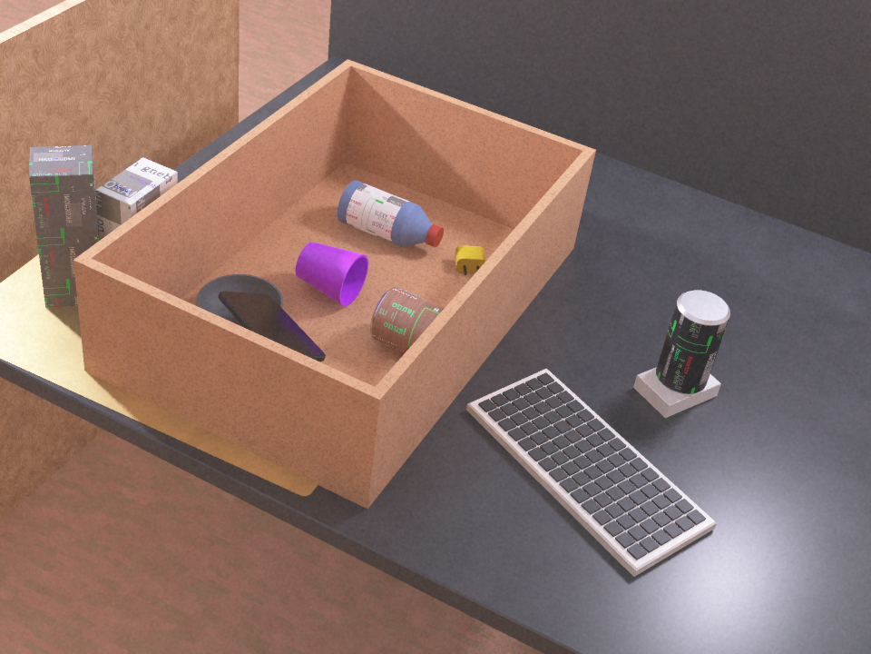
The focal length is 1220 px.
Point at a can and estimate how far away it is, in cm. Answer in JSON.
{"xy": [692, 341], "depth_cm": 148.1}
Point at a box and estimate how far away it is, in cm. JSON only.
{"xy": [63, 215], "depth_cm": 148.1}
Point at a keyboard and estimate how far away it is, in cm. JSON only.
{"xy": [592, 470], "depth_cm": 142.9}
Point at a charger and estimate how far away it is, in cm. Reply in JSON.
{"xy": [469, 259], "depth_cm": 169.6}
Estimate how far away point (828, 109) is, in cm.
177.9
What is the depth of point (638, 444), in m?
1.495
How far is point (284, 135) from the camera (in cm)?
168.5
